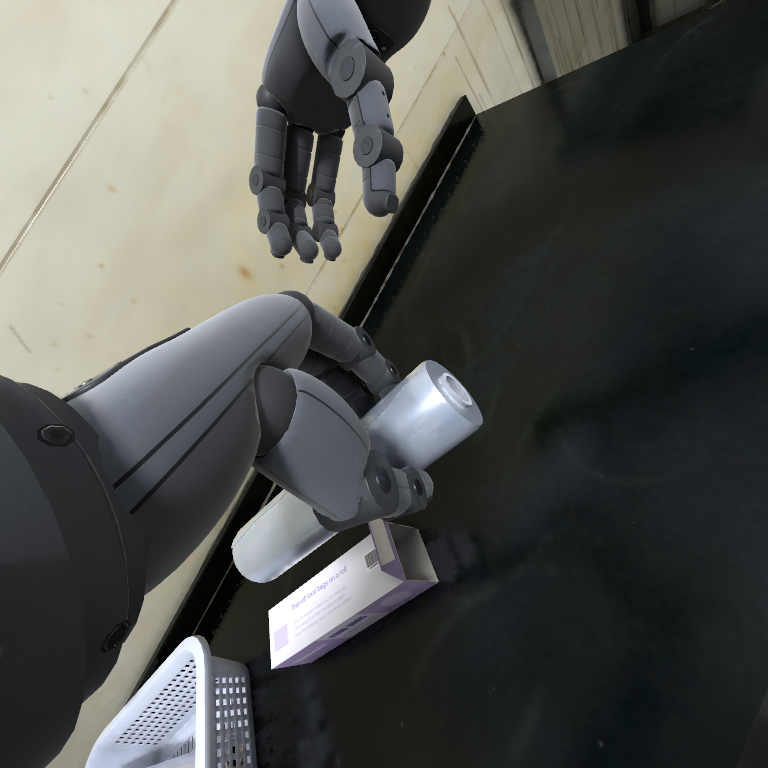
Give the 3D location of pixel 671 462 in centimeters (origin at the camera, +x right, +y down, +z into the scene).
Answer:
(21.7, 5.9, 25.2)

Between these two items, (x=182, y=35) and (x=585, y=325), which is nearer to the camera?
(x=585, y=325)

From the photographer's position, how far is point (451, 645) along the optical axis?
0.985 ft

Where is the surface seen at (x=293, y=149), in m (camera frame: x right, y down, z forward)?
(-0.062, -0.160, 0.227)

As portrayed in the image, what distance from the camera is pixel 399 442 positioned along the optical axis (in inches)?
6.09

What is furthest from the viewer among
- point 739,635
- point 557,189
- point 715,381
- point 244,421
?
point 557,189

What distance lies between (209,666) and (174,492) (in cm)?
48.6

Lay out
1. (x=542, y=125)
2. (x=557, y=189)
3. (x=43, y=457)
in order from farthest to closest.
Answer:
(x=542, y=125) → (x=557, y=189) → (x=43, y=457)

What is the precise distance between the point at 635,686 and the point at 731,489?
145mm

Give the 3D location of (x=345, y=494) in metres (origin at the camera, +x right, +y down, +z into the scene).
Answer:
(-0.011, 0.033, 0.099)

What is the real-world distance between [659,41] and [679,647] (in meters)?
0.662

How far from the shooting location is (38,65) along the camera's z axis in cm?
33.2

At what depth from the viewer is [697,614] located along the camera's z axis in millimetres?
214

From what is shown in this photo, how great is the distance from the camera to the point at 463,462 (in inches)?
14.43

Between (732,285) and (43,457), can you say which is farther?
(732,285)

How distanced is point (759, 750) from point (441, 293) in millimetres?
481

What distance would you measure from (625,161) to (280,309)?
479mm

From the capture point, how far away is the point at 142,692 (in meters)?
0.446

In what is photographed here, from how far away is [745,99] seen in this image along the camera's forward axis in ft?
1.067

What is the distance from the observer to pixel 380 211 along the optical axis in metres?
0.171

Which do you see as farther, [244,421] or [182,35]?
[182,35]

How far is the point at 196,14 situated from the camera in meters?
0.391

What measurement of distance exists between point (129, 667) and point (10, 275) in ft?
1.962
